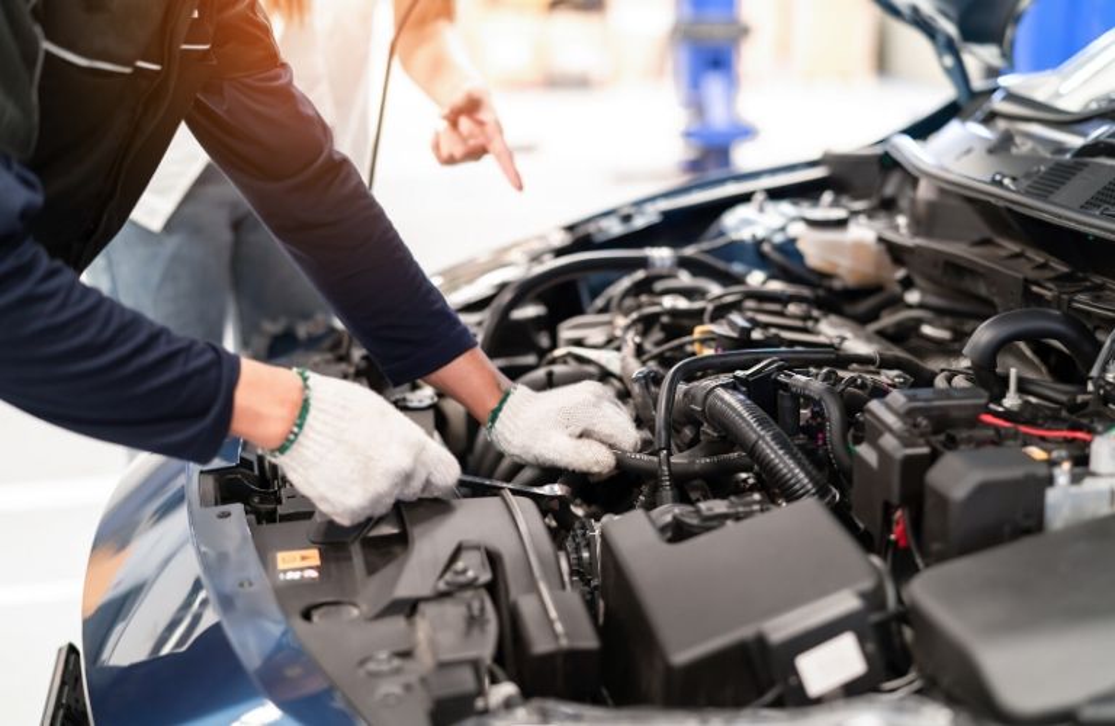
I'm curious how wide the white knit glove at pixel [363, 455] is. (in metres) Leave out the unit. 0.11
i need the depth for the cable at pixel [1035, 429]
(in metres) Leave out the unit. 1.43
Need the closer of the coolant reservoir at pixel [841, 247] and the white knit glove at pixel [363, 455] to the camera. white knit glove
